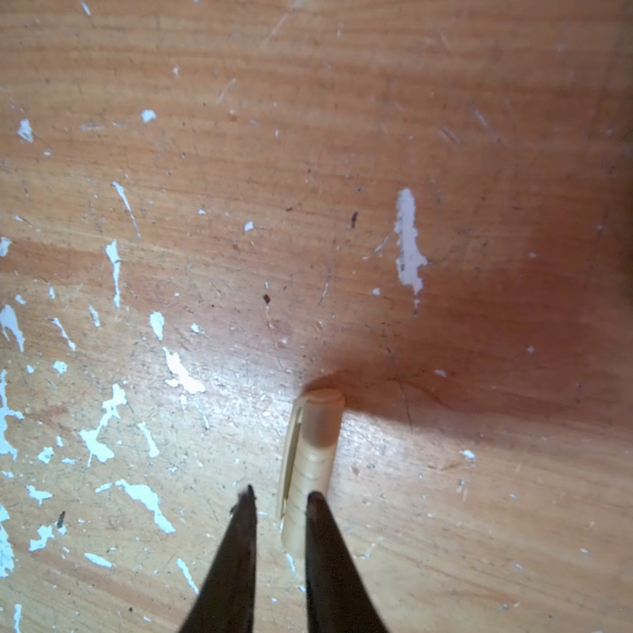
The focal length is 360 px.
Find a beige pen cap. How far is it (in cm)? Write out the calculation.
Pixel: (316, 419)
Endpoints: (281, 467), (330, 476)
Size in the image = √((330 - 281)² + (476 - 467)²) = 50 px
Real size ≈ 1.7 cm
Distance from the camera = focal length · real size / size in the image = 360 · 1.7 / 50 = 12.2 cm
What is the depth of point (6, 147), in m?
0.134
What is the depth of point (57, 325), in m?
0.145
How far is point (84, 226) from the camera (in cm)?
13.3
